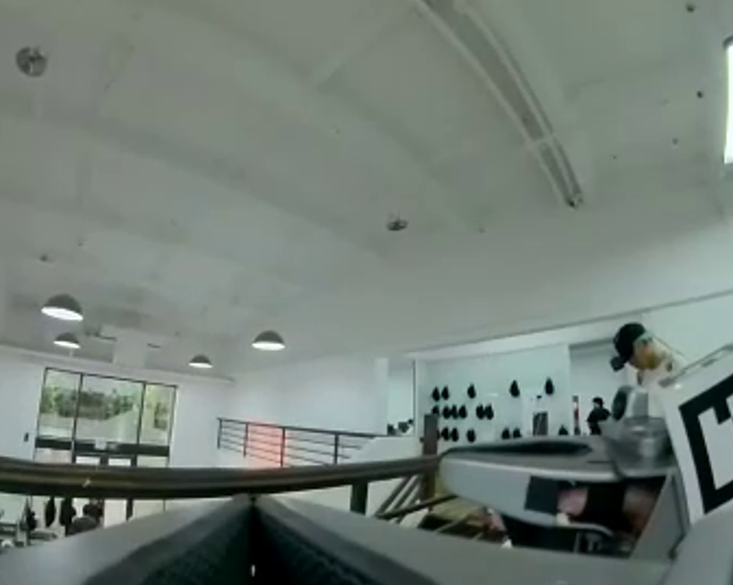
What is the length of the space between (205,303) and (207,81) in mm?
4312

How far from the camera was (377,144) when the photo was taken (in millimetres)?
3112

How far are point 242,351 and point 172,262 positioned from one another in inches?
123.44

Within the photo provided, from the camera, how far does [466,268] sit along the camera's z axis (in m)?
4.342

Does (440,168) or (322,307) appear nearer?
(440,168)

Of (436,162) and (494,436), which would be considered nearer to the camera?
(436,162)

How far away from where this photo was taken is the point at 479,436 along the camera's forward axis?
529.3 centimetres

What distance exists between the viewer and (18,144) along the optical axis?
1.955 m

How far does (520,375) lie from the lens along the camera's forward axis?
5.225 metres

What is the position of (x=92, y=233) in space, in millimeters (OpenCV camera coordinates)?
(-3576, -942, 3384)

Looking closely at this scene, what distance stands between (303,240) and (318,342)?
6.253ft

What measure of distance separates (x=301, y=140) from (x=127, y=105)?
1.583 metres

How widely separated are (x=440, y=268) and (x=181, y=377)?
5.765 metres

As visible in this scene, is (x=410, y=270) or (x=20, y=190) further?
(x=410, y=270)

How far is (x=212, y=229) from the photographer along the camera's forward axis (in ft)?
13.137

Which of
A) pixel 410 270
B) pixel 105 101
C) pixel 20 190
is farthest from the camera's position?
pixel 410 270

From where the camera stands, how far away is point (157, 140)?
2565 mm

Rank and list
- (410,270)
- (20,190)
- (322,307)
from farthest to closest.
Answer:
(322,307) > (410,270) > (20,190)

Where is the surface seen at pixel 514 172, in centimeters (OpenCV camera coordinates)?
(156.7, -122.7, 350.0)

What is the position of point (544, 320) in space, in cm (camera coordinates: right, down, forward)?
(194.0, 26.2, 363.9)

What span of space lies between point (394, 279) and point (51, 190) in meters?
4.706

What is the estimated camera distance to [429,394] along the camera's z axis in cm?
599.2

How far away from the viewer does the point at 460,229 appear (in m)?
4.492
